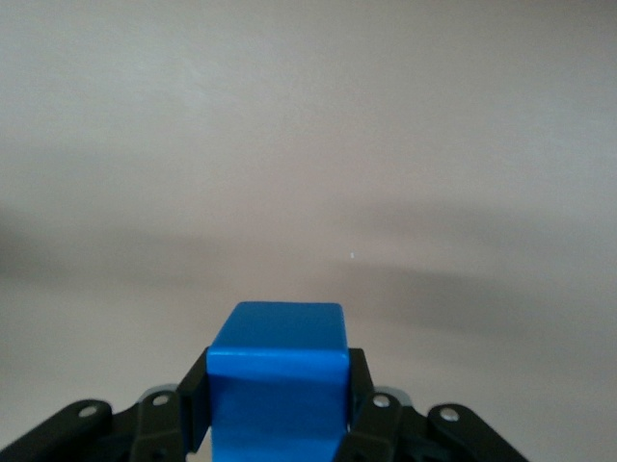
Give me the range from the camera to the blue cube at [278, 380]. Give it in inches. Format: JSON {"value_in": 5.2}
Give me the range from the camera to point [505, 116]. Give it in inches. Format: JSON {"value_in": 12.6}
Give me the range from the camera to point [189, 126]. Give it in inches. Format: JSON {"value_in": 13.5}
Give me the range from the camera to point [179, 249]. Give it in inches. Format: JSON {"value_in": 14.6}
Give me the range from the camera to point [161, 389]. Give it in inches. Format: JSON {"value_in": 4.7}
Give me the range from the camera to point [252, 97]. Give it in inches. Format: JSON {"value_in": 13.1}
